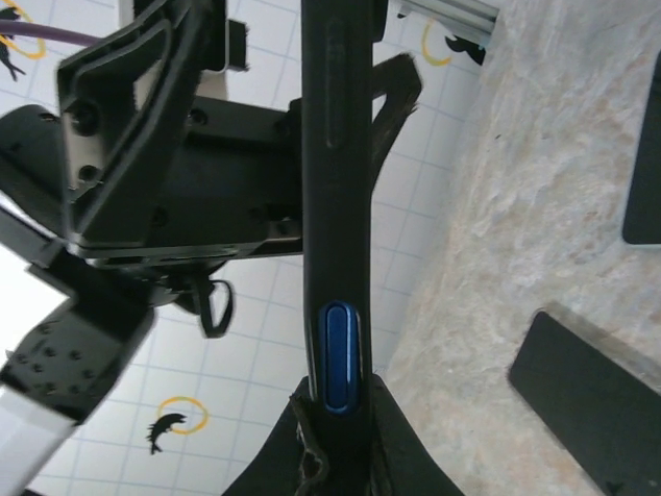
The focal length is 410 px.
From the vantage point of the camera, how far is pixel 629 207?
27.4 cm

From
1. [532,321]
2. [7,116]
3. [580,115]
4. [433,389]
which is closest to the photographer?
[7,116]

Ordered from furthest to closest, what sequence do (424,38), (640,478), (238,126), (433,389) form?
1. (424,38)
2. (433,389)
3. (640,478)
4. (238,126)

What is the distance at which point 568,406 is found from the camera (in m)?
0.277

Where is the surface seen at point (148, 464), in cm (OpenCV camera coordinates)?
(-30.5, 36.3, 68.0)

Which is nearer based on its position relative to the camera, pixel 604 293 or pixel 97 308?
pixel 97 308

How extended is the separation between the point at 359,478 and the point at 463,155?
57.2 centimetres

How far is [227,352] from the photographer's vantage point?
67.4 centimetres

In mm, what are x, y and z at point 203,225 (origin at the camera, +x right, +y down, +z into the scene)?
(-46, -8, 150)

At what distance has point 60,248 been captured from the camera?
0.717 feet

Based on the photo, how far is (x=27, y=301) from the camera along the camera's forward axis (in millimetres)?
622

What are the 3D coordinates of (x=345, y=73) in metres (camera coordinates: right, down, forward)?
(0.002, -0.027, 0.063)

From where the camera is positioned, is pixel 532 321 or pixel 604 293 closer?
pixel 604 293

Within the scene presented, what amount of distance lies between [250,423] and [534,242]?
21.58 inches

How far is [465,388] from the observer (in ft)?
1.395

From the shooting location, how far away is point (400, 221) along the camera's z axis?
0.683 meters

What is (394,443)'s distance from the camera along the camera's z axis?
0.206ft

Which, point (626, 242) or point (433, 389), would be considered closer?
point (626, 242)

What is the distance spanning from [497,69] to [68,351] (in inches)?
22.74

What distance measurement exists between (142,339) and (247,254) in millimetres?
120

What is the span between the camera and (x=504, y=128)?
0.490 meters

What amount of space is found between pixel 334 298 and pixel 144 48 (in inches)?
3.80
